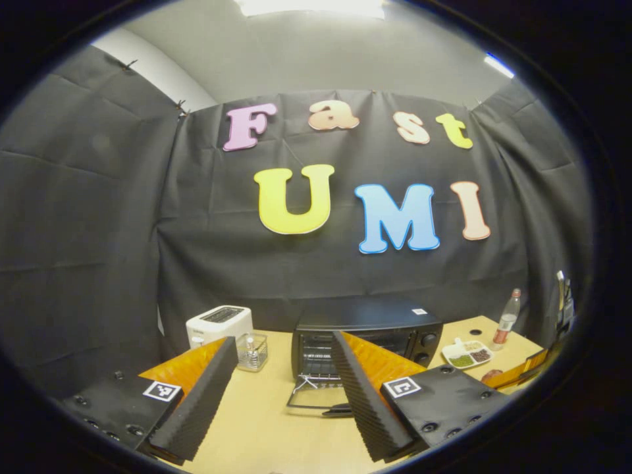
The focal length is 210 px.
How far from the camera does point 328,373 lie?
43.9cm

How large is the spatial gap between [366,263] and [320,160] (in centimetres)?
56.3

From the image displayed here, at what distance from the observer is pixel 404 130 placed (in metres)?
0.960

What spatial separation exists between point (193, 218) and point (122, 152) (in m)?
0.542

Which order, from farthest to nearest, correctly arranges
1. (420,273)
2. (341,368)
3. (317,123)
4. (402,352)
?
(317,123), (420,273), (402,352), (341,368)

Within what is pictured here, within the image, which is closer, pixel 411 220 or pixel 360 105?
pixel 411 220

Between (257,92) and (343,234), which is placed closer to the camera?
(343,234)

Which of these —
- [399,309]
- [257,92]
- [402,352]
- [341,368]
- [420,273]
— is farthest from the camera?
[257,92]

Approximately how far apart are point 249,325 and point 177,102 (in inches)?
72.40

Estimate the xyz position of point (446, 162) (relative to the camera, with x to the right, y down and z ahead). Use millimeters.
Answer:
(720, -441, 909)

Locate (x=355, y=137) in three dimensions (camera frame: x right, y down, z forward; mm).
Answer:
(223, -566, 955)

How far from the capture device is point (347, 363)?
10.1 cm

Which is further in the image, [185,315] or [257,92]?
[257,92]

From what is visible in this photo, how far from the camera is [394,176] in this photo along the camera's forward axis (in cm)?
90.3

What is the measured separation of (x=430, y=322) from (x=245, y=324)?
0.531 meters

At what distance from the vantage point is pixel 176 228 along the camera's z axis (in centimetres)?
81.8

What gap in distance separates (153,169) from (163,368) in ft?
3.599

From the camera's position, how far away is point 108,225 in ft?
1.671

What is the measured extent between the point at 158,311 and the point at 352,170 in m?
1.255

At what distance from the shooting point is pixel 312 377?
426mm

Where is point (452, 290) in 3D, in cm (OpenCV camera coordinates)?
(62.8, 26.1, 77.4)

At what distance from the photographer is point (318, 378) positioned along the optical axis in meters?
0.423

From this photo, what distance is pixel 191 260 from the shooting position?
82.3 centimetres
